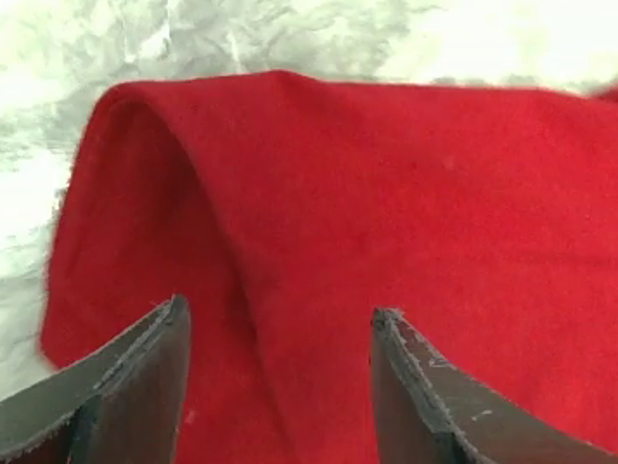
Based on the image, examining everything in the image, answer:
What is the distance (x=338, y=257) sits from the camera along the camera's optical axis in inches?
9.27

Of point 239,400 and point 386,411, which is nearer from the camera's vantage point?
point 386,411

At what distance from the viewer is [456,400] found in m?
0.092

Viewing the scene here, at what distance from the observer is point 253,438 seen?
238 mm

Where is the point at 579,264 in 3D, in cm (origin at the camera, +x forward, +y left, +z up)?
(26.0, -10.4, -1.2)

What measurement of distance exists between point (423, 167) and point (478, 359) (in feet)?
0.247

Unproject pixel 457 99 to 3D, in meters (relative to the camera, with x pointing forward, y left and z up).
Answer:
(0.247, -0.054, 0.048)

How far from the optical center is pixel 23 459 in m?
0.065

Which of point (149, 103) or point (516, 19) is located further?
point (516, 19)

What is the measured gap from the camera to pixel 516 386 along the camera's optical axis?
0.849ft

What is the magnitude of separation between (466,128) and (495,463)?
0.630 ft

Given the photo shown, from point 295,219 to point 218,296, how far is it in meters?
0.037

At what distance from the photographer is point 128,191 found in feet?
0.717

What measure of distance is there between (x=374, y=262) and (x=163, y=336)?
0.129 metres

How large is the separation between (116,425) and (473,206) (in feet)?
0.595

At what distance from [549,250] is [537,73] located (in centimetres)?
6.8

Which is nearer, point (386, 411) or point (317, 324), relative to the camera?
point (386, 411)

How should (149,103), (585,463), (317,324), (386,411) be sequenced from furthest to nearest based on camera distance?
(317,324)
(149,103)
(386,411)
(585,463)

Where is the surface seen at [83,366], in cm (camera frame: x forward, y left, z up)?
(10.3, 3.4, -2.0)

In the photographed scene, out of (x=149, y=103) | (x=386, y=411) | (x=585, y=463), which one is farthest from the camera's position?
(x=149, y=103)

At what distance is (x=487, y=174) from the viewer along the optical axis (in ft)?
0.814

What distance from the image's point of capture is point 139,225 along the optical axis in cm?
22.1

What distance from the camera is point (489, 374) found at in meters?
0.255
